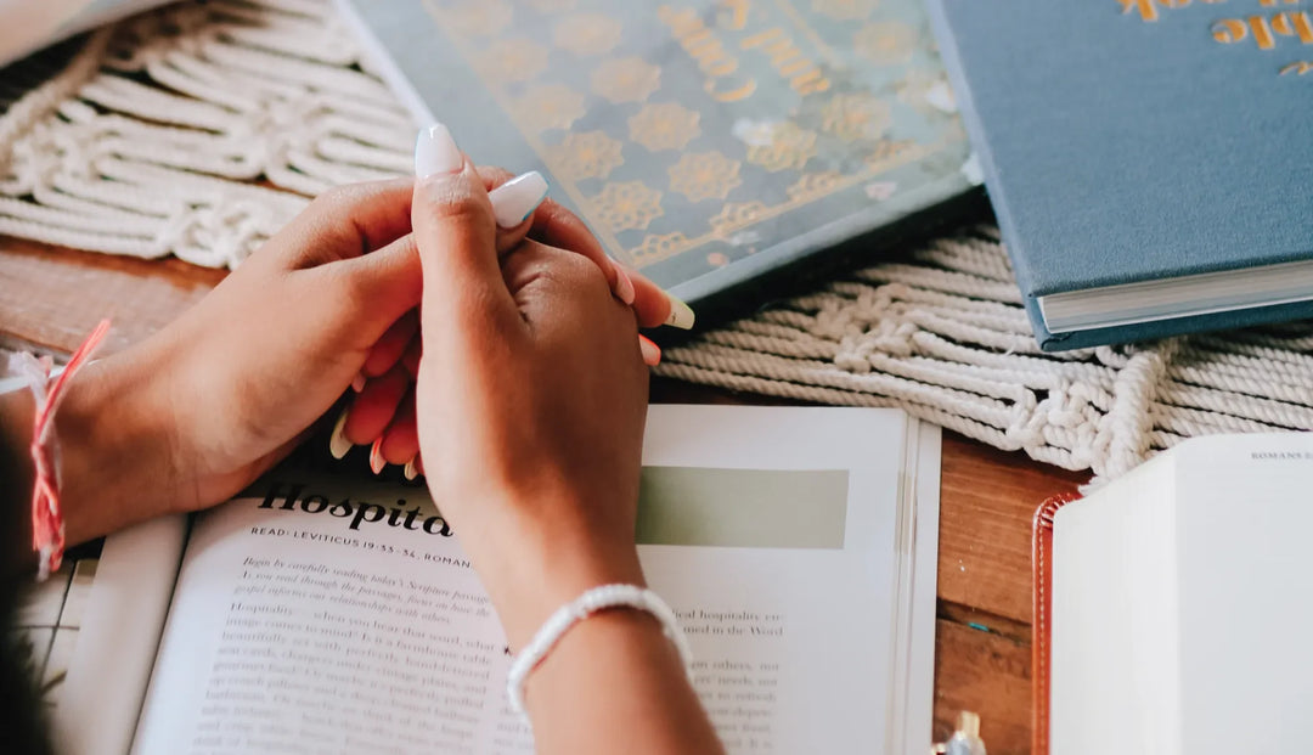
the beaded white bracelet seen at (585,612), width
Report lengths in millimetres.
I'd say 54 mm.
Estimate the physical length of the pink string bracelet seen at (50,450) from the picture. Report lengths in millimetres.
It measures roughly 95 mm.
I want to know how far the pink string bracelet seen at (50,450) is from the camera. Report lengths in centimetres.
Depth: 56 cm.
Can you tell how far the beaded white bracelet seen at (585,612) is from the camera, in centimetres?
Close to 50 cm.
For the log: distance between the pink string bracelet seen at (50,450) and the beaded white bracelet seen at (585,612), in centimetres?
About 21 cm apart.
